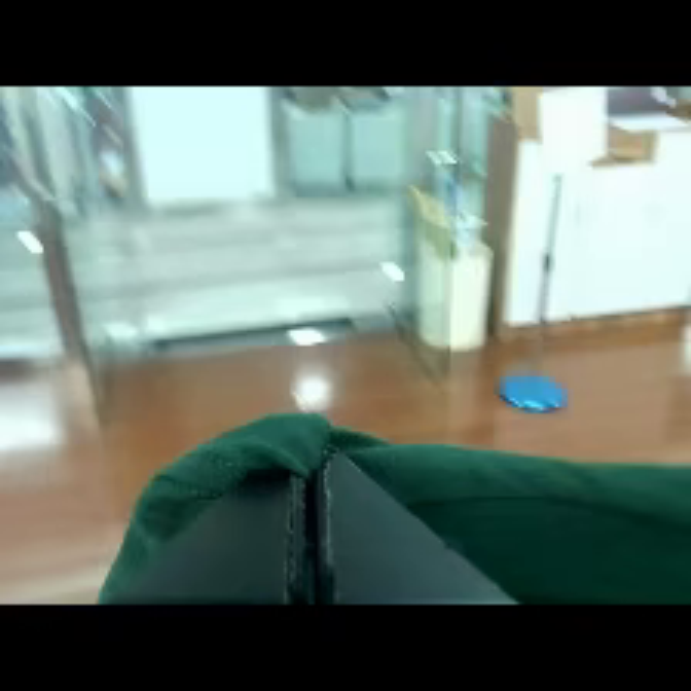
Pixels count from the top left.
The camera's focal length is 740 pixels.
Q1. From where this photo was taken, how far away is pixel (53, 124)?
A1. Roughly 127.0 cm.

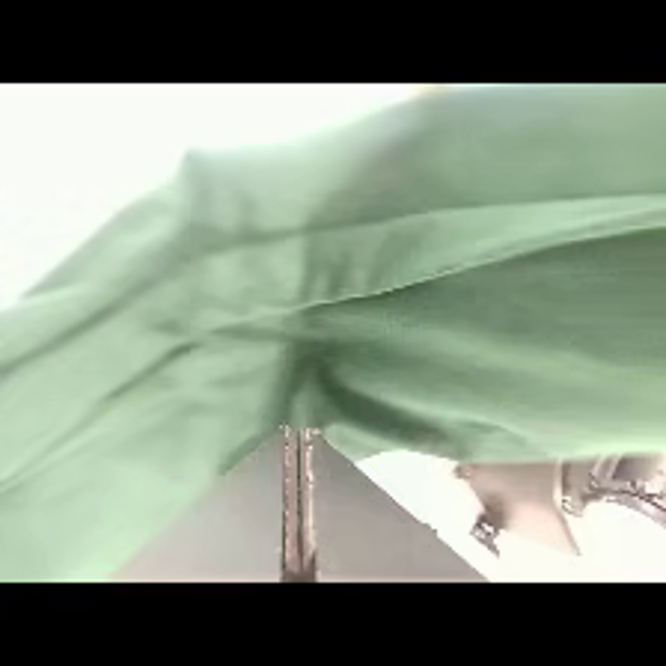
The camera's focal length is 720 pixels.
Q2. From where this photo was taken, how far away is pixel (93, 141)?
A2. Roughly 25.8 cm.

